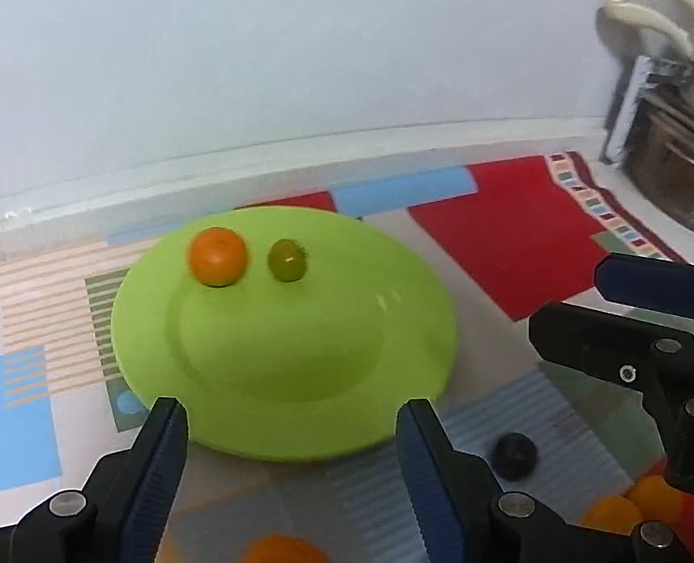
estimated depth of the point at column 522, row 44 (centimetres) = 44.7
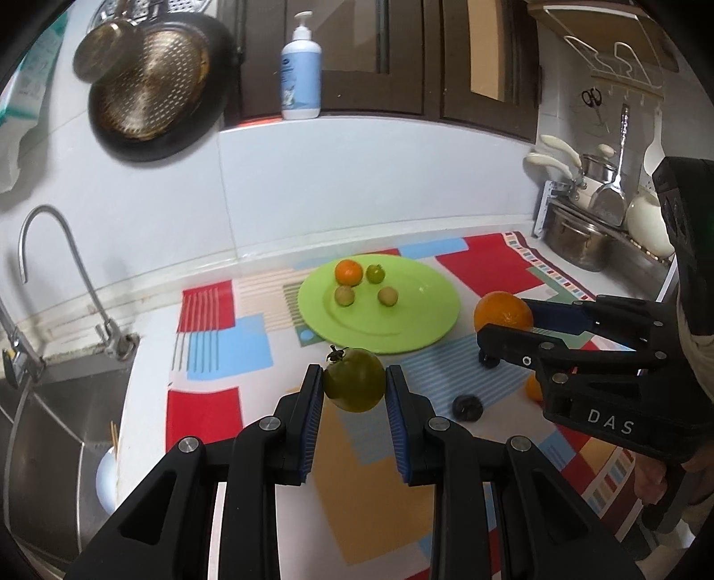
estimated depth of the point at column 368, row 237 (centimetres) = 46.0
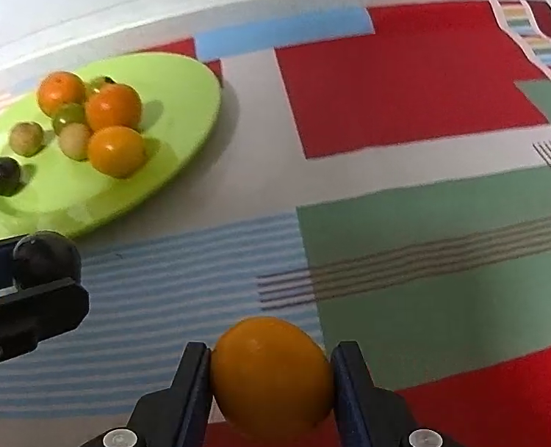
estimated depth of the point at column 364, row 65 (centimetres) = 32.9
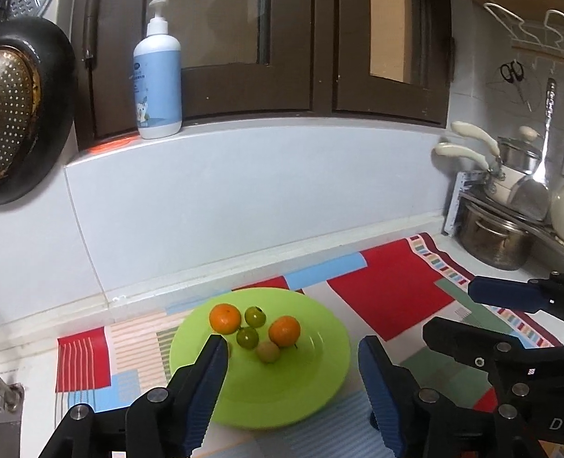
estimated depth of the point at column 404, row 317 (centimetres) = 37.2
